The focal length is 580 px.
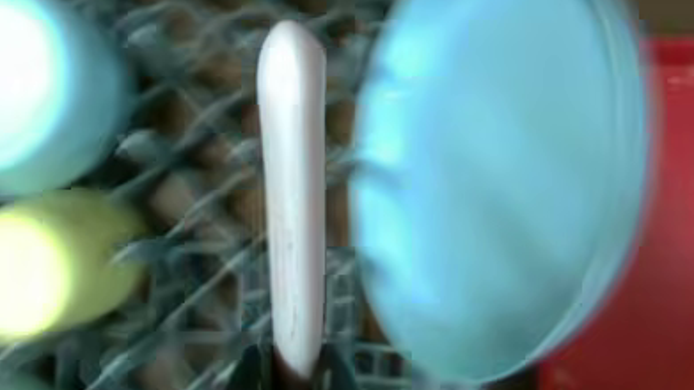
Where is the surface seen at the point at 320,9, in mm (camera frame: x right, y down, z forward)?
(-17, -116, 354)

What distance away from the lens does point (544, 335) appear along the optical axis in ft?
0.65

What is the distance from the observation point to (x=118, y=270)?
27.5 cm

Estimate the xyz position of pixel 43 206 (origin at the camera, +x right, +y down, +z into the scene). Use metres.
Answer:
(-0.137, 0.005, 0.250)

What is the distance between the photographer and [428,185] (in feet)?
1.00

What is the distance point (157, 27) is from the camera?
341 millimetres

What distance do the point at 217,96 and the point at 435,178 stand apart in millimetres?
144

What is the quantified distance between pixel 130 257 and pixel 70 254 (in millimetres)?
42

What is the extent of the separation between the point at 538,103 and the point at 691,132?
0.20 m

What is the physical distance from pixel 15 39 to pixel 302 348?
24.3cm

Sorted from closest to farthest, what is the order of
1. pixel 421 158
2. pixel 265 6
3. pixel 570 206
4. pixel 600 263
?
pixel 600 263, pixel 570 206, pixel 421 158, pixel 265 6

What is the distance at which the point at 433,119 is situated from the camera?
0.30m

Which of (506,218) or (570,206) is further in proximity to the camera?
(506,218)

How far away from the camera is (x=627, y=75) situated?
0.595 feet

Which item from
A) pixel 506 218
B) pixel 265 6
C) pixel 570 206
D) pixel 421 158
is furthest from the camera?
pixel 265 6

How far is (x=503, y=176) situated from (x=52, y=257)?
19.4 cm

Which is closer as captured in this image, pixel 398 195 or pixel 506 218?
pixel 506 218

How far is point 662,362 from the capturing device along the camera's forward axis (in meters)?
0.37

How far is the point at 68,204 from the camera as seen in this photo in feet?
0.87

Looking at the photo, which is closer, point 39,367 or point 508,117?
point 508,117

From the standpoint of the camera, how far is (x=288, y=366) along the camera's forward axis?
84mm

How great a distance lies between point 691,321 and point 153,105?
0.36 metres

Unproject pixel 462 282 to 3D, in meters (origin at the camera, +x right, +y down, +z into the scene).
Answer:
(0.052, 0.040, 0.268)
